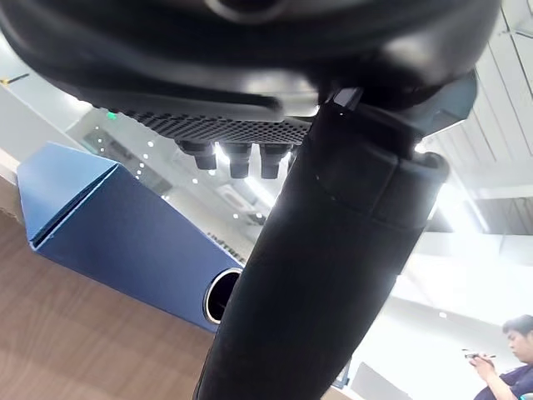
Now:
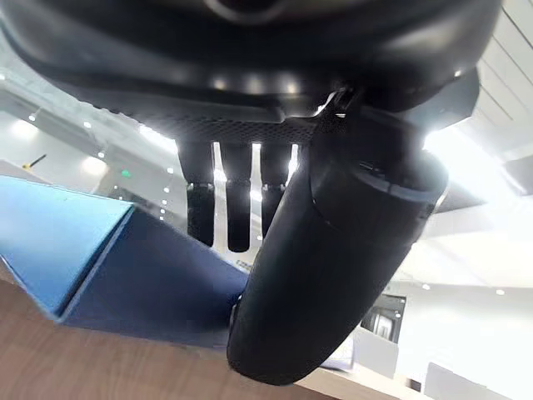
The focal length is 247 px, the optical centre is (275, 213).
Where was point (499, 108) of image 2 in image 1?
[487, 147]
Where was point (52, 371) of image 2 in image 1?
out of view
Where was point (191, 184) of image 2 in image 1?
hidden
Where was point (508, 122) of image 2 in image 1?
[492, 161]
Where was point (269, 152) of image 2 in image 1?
on the gripper
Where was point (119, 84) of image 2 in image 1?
on the gripper
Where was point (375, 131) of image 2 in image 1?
on the gripper
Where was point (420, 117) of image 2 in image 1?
on the gripper
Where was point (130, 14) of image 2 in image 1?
on the gripper
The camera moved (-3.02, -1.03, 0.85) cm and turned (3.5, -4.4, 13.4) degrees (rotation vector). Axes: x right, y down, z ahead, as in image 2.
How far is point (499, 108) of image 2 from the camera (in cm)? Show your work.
In image 1: (487, 147)
Lens distortion: small
Corrected for the turn = (487, 147) rotated by (-3.5, 4.4, -13.4) degrees = (496, 107)
Shift in x = 496 - 499 = -3 px, too small to triangulate
Depth ≈ 192.0 cm
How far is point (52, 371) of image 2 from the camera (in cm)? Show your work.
In image 1: out of view, so can't triangulate
Depth ≈ 41.5 cm
